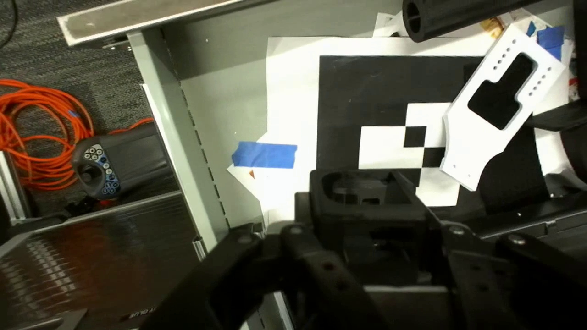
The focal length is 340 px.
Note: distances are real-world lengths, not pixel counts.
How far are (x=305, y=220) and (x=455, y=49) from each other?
247mm

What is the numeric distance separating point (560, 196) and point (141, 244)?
63.5cm

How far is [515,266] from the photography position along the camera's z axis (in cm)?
11.3

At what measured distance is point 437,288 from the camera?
0.322 feet

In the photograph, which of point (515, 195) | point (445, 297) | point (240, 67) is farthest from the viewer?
point (515, 195)

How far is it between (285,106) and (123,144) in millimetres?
788

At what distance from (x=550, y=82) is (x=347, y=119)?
190 mm

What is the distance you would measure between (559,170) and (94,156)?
3.205 feet

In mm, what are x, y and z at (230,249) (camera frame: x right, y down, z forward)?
(-21, 27, 110)

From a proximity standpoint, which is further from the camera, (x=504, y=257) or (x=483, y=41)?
(x=483, y=41)

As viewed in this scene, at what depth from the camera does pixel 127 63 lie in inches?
36.58

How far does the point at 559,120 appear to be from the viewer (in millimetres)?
298

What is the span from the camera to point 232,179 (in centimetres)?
31.9

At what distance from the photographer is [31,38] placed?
2.917ft

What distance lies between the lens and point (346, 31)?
0.288m

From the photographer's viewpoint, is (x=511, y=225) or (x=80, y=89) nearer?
(x=511, y=225)

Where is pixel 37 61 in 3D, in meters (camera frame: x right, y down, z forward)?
(-0.694, -0.285, 0.907)

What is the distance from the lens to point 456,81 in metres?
0.306

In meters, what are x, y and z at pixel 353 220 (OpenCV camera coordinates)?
(0.023, 0.021, 0.134)

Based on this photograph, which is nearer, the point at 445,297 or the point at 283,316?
the point at 445,297

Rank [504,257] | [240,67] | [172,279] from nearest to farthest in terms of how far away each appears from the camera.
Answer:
[504,257]
[240,67]
[172,279]

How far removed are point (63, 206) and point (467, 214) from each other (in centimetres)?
112.1

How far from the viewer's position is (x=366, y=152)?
31.9 centimetres
